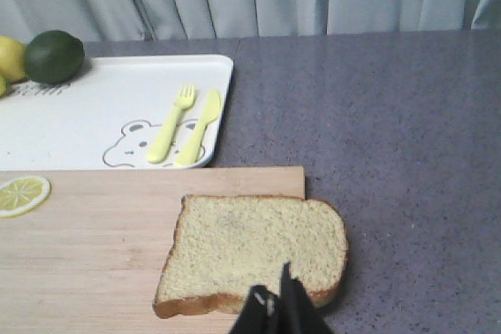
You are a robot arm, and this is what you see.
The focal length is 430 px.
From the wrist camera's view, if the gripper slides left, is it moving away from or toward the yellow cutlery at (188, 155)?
toward

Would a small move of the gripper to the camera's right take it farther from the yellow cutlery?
yes

